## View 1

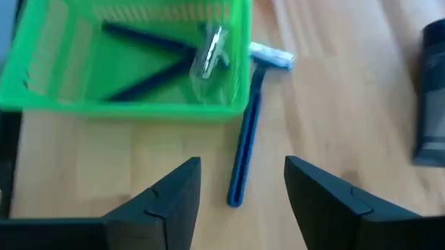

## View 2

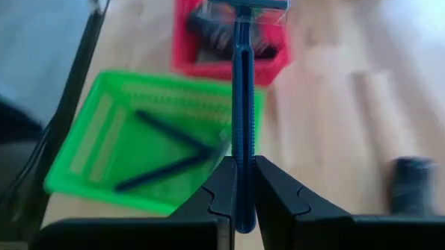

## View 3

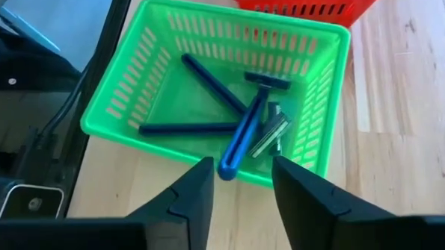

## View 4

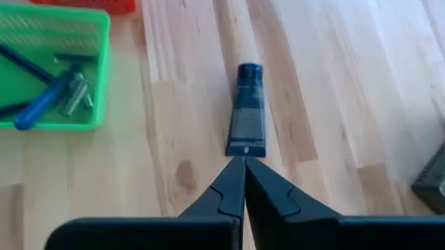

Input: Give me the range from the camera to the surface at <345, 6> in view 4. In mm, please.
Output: 331 mm.
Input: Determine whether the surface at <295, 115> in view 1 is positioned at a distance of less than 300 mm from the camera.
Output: Yes.
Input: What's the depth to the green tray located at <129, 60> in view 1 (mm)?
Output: 209 mm.
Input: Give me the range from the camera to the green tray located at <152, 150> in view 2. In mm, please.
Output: 244 mm.
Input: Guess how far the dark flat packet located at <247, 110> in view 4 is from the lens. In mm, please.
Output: 262 mm.
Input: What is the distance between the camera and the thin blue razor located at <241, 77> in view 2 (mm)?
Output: 98 mm.
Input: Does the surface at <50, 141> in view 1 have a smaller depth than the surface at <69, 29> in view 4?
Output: Yes.
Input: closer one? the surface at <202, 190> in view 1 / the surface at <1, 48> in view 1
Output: The surface at <202, 190> in view 1.
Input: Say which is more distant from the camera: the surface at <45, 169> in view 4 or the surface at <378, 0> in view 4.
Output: The surface at <378, 0> in view 4.
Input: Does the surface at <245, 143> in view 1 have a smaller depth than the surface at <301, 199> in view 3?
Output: No.
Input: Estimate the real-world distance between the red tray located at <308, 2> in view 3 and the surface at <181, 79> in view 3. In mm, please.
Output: 119 mm.
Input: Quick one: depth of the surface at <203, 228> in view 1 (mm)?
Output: 167 mm.
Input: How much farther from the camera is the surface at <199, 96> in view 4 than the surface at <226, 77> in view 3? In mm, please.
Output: 67 mm.
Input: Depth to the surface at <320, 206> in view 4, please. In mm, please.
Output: 62 mm.
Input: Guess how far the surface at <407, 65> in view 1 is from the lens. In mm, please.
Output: 185 mm.
